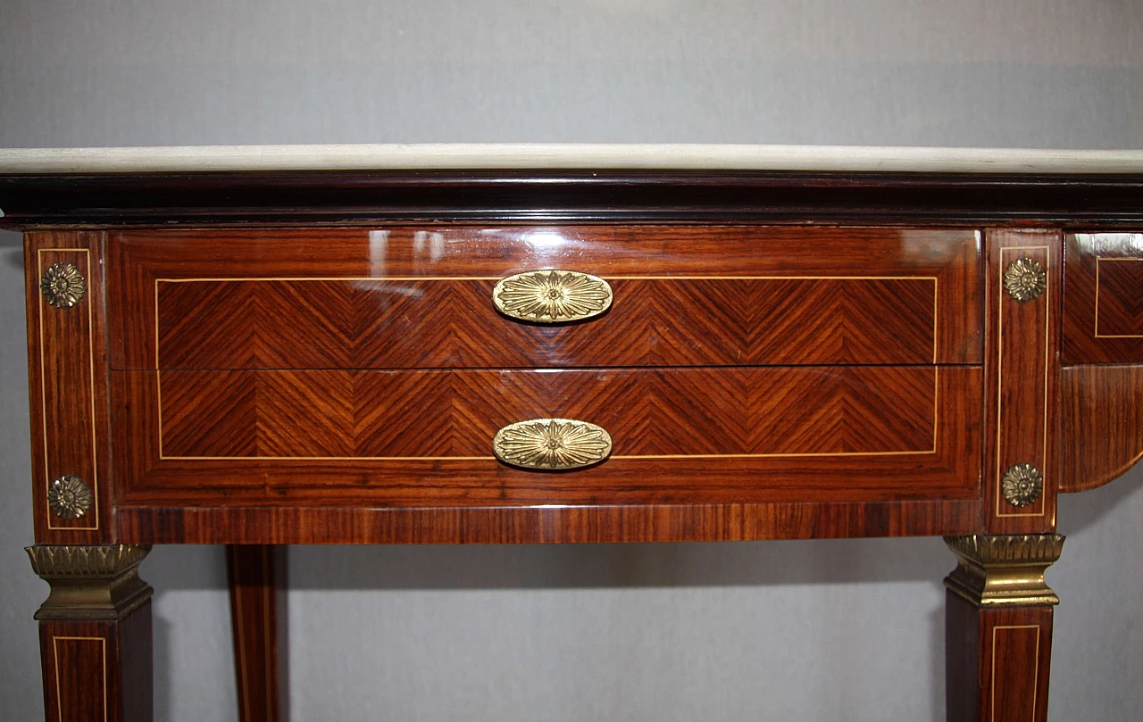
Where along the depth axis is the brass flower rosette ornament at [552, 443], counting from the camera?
435 mm
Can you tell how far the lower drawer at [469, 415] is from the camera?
439 mm
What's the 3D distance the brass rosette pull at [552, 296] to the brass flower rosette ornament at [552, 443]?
75 mm
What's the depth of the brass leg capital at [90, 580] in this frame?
435 mm
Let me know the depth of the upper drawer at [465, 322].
436 mm
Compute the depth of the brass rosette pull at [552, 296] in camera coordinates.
431 mm
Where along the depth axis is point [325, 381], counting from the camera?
437 mm
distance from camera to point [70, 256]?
430 mm
